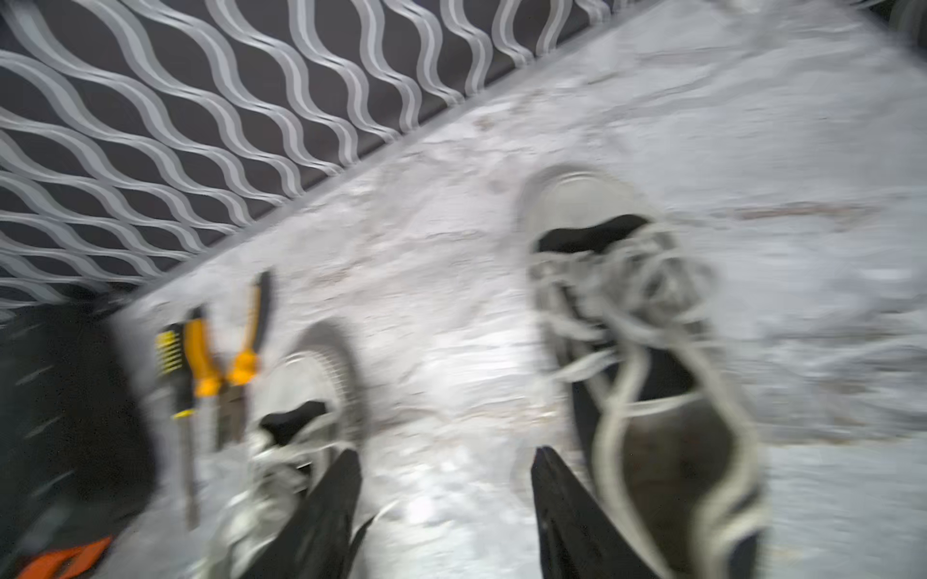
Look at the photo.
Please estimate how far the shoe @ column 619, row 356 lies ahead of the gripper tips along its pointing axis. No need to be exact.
0.07 m forward.
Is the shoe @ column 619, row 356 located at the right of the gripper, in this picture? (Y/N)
Y
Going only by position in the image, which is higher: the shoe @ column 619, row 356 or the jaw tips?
The shoe @ column 619, row 356.
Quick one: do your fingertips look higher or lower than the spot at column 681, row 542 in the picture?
Higher.
